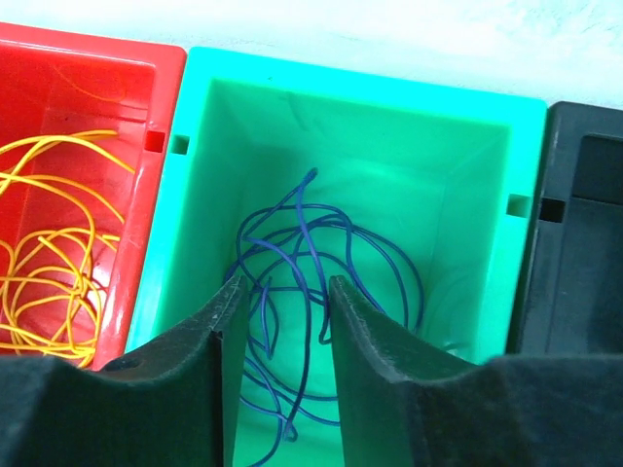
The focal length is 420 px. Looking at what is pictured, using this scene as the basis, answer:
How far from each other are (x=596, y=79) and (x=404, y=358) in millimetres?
209

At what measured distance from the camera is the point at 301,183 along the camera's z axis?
8.32 inches

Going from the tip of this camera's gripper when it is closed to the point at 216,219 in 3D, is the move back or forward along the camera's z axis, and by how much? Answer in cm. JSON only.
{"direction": "forward", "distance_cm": 2.5}

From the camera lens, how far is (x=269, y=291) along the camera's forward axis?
212 mm

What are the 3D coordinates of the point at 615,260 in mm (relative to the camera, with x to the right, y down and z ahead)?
(143, 13, 204)

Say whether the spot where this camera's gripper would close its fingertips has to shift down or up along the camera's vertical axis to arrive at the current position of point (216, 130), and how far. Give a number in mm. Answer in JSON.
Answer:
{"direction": "up", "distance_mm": 55}

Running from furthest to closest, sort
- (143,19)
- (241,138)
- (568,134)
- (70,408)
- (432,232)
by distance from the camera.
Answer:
(143,19) > (432,232) > (241,138) > (568,134) > (70,408)

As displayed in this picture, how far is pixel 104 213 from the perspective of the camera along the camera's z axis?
0.22 metres

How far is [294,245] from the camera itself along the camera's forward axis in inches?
8.39

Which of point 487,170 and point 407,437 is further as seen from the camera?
point 487,170

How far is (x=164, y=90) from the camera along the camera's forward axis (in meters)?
0.14

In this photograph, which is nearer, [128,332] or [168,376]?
[168,376]

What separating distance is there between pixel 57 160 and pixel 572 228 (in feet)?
0.86

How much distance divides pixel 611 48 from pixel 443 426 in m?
0.24

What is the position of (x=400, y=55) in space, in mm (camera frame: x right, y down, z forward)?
(46, -92, 221)

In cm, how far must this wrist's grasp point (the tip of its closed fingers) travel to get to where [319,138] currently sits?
6.3

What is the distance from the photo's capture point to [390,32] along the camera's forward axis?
222 millimetres

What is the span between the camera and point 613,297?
203 mm

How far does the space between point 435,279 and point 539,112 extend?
84 millimetres

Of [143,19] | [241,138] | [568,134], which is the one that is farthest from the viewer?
[143,19]

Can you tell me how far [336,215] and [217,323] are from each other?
0.392 ft

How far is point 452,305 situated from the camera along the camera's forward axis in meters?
0.16

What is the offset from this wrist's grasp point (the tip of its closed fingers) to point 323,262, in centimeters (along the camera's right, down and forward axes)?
(1.4, -0.3, 6.3)

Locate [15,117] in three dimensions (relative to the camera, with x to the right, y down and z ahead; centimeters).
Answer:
(-14.0, -5.5, 19.2)

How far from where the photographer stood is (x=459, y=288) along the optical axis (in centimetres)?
15.7

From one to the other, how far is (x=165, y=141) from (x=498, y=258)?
0.12 m

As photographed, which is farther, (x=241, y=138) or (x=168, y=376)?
(x=241, y=138)
